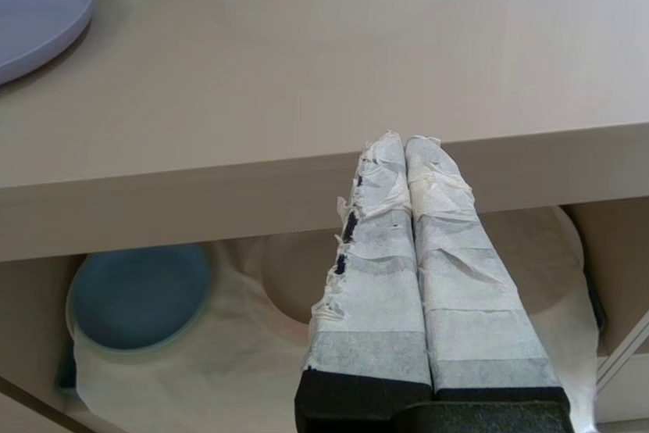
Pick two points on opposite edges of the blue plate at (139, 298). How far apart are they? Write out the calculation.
True span ≈ 19.7 cm
Opposite edges: (70, 306), (209, 292)
Span in pixels = √((209 − 70)² + (306 − 292)²) = 140 px
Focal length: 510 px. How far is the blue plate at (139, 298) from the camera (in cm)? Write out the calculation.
Distance from the camera = focal length × true span / span in pixels = 510 × 19.7 / 140 = 71.8 cm
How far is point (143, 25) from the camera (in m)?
0.452
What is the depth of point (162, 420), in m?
0.705
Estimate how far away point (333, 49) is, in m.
0.415
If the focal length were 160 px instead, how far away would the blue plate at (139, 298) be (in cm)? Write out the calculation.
Distance from the camera = focal length × true span / span in pixels = 160 × 19.7 / 140 = 22.5 cm
